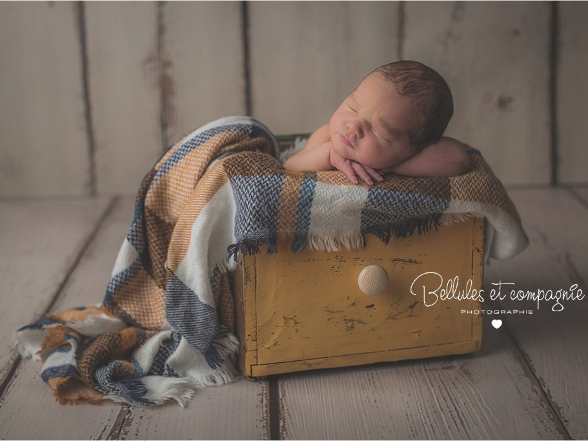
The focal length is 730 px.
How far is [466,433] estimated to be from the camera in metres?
1.00

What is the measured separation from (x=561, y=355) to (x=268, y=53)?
1212mm

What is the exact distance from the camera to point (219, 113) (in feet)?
6.91

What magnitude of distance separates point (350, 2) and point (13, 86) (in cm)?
98

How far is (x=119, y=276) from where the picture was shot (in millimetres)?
1251

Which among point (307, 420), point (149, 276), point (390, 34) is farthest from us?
point (390, 34)

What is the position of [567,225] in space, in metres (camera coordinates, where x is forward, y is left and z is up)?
(1.84, -0.69, -0.01)

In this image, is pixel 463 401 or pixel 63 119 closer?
pixel 463 401

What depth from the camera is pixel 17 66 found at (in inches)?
81.2

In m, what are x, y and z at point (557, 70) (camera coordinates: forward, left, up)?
(2.10, -0.76, 0.43)

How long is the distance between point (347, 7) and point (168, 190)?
1034mm

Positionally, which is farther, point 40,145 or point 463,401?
point 40,145

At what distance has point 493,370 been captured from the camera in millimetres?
1170

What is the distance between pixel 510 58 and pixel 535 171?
353 millimetres

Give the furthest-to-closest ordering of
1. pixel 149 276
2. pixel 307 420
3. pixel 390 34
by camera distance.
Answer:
pixel 390 34 > pixel 149 276 > pixel 307 420

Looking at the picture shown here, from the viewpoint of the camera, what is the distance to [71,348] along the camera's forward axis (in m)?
1.21

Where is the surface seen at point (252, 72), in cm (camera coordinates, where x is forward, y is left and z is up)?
(208, 12, 42)

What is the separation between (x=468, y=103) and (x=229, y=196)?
1.22 m

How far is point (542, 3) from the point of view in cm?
204

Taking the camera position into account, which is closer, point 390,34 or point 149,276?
point 149,276

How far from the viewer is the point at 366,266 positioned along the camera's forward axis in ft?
3.65

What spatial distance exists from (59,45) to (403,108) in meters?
1.33

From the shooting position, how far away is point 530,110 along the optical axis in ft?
7.00
